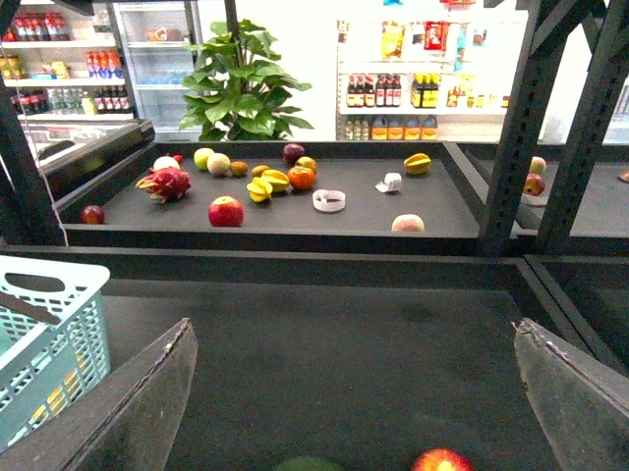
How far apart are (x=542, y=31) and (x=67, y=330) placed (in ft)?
2.586

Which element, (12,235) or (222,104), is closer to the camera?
(12,235)

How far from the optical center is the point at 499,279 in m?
0.804

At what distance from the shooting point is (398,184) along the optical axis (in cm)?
125.0

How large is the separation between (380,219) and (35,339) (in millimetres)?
851

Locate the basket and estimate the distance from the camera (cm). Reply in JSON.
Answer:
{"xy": [59, 335], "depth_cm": 48.8}

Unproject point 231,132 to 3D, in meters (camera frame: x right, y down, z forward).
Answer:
(-0.488, -0.625, 2.275)

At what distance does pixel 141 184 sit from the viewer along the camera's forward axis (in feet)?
3.889

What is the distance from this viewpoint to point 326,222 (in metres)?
1.095

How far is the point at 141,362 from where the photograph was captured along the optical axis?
80 mm

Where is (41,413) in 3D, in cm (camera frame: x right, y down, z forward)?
(-33.0, 21.0, 46.7)

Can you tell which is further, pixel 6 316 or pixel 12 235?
pixel 12 235

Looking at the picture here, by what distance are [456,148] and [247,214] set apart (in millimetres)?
809

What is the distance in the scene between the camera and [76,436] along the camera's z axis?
0.063 m

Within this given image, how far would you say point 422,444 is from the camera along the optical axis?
532 millimetres

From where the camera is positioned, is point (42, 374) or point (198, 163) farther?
point (198, 163)

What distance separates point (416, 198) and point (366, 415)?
777 millimetres

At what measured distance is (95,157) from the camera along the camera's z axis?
1248mm
